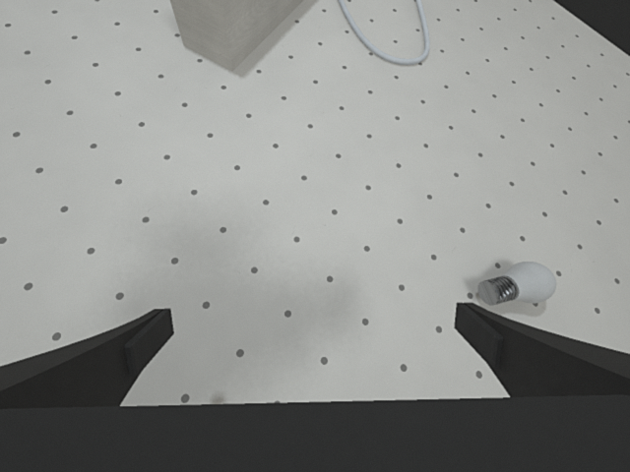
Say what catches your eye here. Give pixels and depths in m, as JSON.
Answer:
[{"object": "bulb", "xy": [519, 284], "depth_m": 0.184}]

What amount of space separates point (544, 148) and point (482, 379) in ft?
0.72

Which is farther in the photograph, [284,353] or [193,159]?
[193,159]

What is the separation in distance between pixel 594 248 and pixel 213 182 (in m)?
0.31

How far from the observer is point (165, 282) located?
177 millimetres

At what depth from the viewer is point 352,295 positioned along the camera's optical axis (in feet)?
0.62

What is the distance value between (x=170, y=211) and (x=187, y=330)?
0.265 ft

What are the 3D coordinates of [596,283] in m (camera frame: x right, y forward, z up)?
(0.219, 0.220, -0.037)

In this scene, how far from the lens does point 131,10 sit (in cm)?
25.6

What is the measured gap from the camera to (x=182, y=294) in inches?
6.93

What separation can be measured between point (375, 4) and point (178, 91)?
237 millimetres

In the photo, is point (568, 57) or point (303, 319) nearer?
point (303, 319)

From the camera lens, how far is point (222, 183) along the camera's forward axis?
0.21 metres

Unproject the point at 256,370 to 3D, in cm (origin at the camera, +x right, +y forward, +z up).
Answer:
(-3.5, 16.7, -7.9)

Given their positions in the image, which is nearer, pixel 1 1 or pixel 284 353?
pixel 284 353

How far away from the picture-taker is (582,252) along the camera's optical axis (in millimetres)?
229

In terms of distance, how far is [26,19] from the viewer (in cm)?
23.6

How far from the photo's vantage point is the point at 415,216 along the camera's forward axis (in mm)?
219
